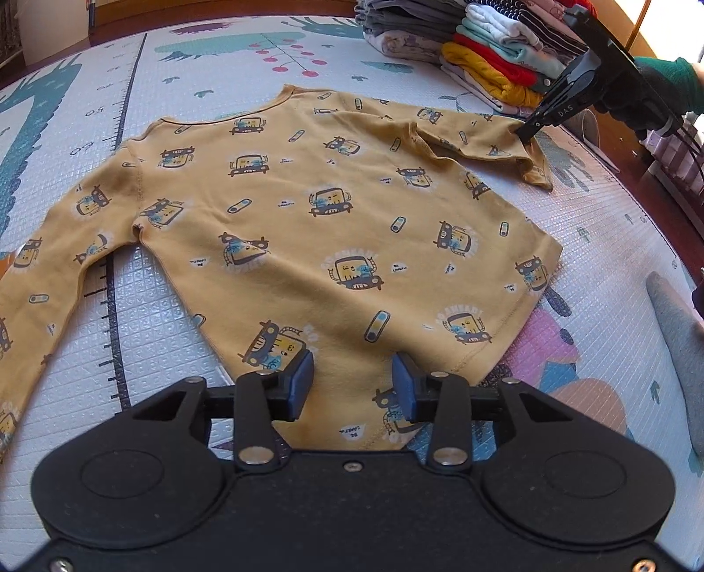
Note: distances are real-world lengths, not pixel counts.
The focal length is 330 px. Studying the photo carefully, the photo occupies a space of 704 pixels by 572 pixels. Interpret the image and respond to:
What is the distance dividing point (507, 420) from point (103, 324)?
20.5 cm

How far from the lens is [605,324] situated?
0.765 feet

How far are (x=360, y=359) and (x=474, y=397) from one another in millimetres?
88

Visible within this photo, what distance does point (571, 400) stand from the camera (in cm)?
18.4

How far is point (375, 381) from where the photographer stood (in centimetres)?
16.4

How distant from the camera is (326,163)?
26.6cm

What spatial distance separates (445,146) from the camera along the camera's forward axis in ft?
1.040

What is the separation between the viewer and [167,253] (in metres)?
0.183

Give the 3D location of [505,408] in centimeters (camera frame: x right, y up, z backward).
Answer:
(4.0, -3.2, -7.4)

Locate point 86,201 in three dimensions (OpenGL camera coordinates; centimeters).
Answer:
(-22.0, 6.8, -19.6)

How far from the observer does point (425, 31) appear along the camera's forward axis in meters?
0.506

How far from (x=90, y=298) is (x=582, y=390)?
0.345m

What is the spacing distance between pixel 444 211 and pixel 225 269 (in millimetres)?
177

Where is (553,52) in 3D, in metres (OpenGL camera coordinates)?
(0.347, 0.402, -0.381)

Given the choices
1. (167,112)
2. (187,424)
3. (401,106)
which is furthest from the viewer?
(401,106)

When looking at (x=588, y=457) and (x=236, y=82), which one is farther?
(x=236, y=82)

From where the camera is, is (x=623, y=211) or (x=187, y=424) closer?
(x=187, y=424)

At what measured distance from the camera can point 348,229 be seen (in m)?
0.226

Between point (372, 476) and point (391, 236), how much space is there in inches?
7.55

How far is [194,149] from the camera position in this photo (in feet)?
0.817

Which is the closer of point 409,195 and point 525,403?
point 525,403

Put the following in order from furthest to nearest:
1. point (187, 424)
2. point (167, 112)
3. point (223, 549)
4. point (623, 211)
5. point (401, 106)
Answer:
point (623, 211) > point (401, 106) > point (167, 112) > point (187, 424) > point (223, 549)

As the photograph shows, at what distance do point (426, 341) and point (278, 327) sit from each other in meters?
0.080
